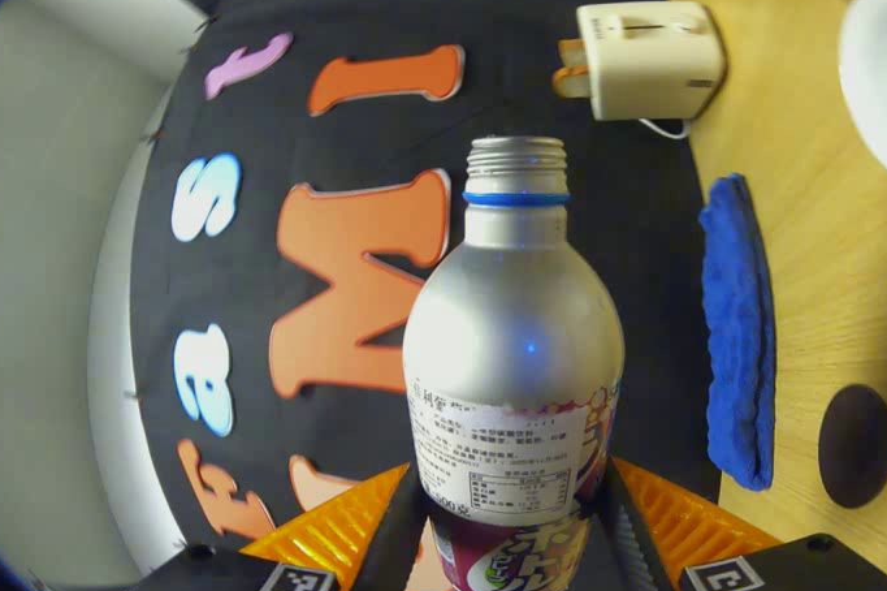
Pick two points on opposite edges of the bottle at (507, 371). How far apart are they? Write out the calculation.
Real size ≈ 5.5 cm
Opposite edges: (406, 384), (622, 357)
Size in pixels = √((622 − 406)² + (384 − 357)²) = 218 px
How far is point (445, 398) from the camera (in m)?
0.096
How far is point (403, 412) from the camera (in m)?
0.521
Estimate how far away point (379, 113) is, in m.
0.600
